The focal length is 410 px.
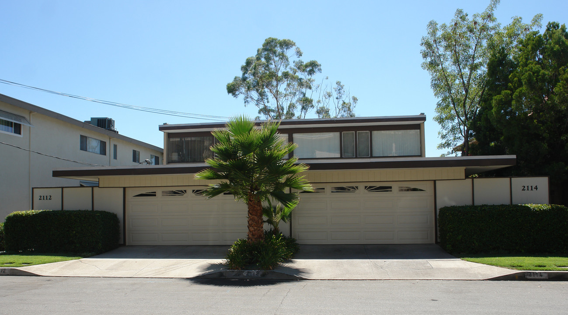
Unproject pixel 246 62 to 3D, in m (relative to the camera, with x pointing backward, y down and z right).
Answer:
(-33.88, -7.85, -3.08)

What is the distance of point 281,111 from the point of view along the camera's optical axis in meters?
35.6

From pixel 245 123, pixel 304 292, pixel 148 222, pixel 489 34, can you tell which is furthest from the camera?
pixel 489 34

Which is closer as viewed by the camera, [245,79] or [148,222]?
[148,222]

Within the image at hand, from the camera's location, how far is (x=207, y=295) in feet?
25.6

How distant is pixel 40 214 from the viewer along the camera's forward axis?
13492 mm

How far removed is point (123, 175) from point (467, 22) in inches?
883

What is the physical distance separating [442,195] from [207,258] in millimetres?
7859

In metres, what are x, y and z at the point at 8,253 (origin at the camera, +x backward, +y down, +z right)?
(-13.25, 3.13, -8.92)

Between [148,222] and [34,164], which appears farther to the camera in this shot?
[34,164]

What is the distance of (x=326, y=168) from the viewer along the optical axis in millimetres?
13047

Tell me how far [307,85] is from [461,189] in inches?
926

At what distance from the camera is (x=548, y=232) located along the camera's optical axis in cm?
1138

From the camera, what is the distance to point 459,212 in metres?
11.9

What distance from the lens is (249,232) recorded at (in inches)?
437

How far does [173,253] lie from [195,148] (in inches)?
208

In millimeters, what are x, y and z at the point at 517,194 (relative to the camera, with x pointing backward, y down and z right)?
(-13109, 1185, 7489)

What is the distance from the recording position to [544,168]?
1862cm

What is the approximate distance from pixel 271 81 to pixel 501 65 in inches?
700

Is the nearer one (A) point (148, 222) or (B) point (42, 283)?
(B) point (42, 283)

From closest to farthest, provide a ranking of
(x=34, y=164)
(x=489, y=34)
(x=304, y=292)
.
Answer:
(x=304, y=292), (x=34, y=164), (x=489, y=34)

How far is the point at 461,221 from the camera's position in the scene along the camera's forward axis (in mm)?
11781

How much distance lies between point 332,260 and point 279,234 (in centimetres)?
189
